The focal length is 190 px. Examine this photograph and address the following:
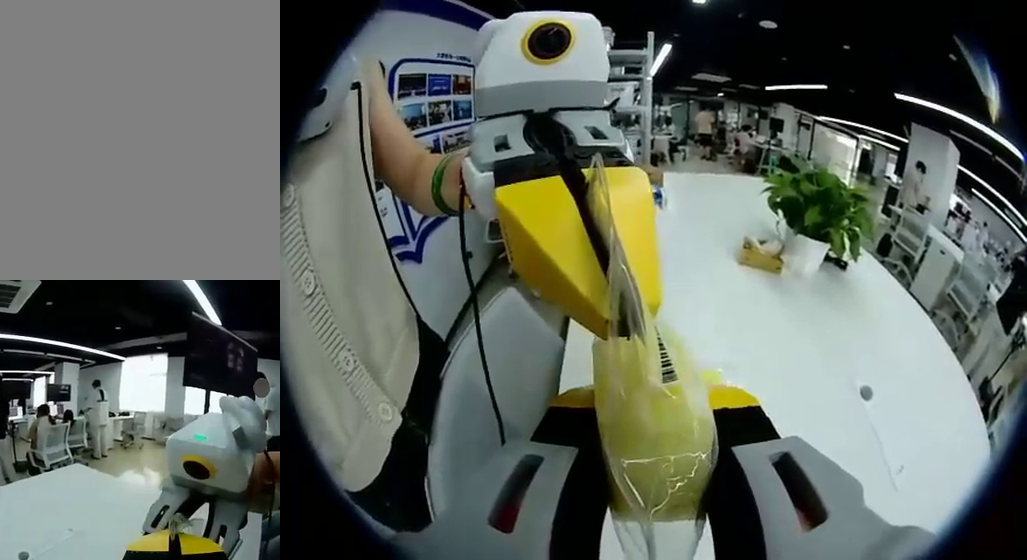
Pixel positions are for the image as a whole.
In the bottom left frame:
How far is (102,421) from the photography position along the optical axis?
12.394 ft

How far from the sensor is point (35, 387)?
6.383 m

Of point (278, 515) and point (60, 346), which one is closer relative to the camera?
point (278, 515)

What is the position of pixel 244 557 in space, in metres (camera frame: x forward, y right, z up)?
(0.387, 0.302, -0.414)

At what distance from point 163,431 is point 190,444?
16.137ft

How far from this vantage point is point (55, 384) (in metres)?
3.489

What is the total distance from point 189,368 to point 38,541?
2.860 ft

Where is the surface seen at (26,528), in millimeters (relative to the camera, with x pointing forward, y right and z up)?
(522, -450, -373)

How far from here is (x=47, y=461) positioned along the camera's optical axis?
2.279m

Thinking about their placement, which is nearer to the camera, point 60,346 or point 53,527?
point 53,527

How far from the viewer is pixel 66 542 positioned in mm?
488

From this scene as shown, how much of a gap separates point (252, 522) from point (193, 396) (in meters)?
4.518

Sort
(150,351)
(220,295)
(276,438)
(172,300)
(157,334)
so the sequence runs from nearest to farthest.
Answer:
1. (276,438)
2. (220,295)
3. (172,300)
4. (157,334)
5. (150,351)

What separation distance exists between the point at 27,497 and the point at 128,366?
5582 mm

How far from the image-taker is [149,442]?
209.60 inches

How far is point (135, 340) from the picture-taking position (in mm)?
4655

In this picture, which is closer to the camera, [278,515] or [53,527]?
[53,527]

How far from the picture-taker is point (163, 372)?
5.314 meters

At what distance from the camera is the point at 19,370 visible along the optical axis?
5.807m

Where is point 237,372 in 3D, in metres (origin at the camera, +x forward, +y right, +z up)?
(0.908, 0.513, 0.272)

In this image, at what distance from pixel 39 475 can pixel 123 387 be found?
203.80 inches

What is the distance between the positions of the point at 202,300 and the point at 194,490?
256.2cm

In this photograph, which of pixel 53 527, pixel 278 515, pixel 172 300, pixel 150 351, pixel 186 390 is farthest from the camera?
pixel 150 351
